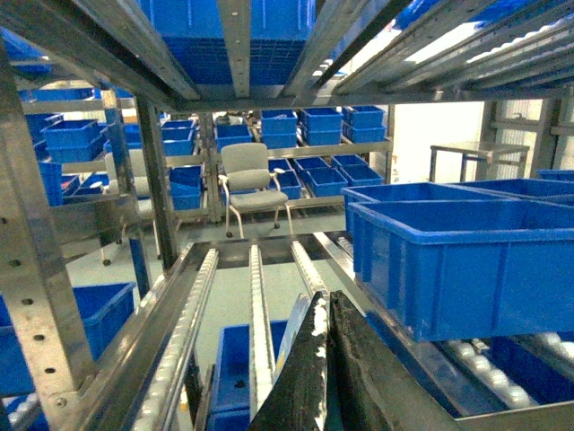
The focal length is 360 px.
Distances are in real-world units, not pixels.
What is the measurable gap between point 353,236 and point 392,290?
21.4cm

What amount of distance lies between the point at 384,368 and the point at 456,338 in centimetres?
55.1

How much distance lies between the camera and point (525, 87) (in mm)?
1178

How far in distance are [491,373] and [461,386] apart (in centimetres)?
5.9

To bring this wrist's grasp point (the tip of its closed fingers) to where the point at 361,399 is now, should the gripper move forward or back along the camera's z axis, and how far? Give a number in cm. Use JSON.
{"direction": "back", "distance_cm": 3.1}

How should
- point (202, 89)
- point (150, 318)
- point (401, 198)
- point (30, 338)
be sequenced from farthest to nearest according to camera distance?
point (401, 198) → point (202, 89) → point (150, 318) → point (30, 338)

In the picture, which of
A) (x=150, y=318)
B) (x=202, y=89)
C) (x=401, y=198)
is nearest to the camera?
(x=150, y=318)

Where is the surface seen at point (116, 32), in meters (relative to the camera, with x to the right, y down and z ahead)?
(-0.249, -0.262, 0.498)

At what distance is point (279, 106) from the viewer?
3.599 feet

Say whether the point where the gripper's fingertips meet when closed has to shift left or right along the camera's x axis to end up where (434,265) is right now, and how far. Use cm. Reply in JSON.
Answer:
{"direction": "right", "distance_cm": 18.8}

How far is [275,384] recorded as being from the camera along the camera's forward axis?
0.07 m

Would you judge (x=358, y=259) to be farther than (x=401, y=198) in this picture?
No

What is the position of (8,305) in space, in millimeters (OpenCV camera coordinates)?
(-340, 100, 423)

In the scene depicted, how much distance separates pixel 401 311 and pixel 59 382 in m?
0.49

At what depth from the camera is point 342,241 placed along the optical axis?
3.982ft

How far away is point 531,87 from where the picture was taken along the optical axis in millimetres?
1186

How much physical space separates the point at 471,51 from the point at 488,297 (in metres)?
0.48

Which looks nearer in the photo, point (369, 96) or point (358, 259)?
point (358, 259)

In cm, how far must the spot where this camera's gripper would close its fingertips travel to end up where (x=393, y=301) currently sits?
55.5

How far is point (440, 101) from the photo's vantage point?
3.769ft

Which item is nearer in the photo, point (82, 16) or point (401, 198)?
point (82, 16)

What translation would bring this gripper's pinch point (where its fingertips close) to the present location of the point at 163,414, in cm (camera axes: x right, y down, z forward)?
(-18.5, 23.4, 37.6)

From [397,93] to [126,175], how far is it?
0.84 meters

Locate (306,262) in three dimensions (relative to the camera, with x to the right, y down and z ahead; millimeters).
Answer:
(29, 117, 1041)

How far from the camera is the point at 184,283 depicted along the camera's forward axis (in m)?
0.95

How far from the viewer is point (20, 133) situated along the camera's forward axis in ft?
1.25

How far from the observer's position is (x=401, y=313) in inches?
22.73
